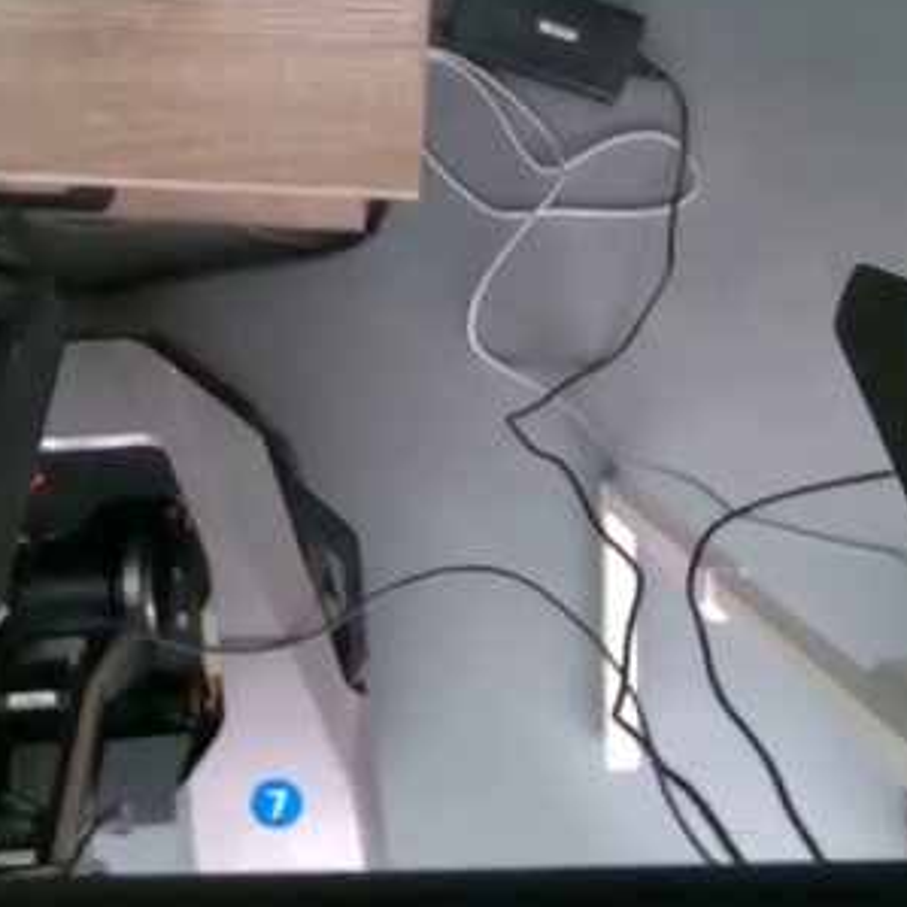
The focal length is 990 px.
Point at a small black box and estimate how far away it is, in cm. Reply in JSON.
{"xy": [535, 28], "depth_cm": 108.0}
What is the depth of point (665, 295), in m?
1.16
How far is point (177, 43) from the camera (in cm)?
39.0
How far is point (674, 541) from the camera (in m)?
0.88
